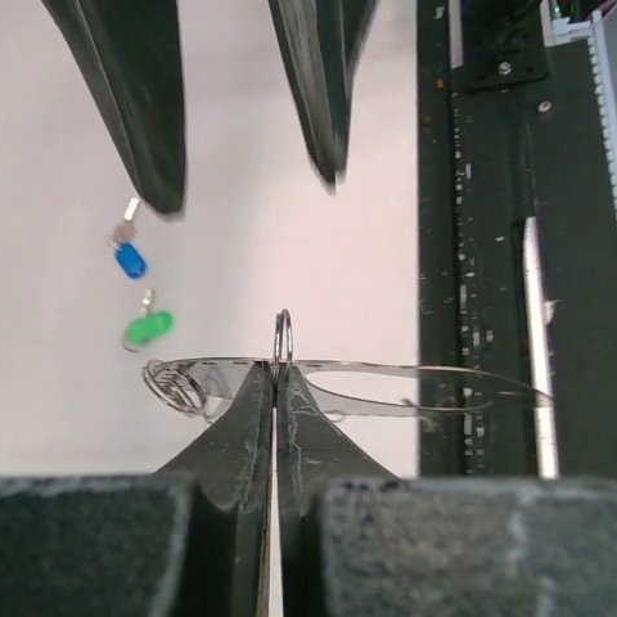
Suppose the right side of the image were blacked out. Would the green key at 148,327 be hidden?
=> No.
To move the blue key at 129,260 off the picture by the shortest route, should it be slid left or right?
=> Left.
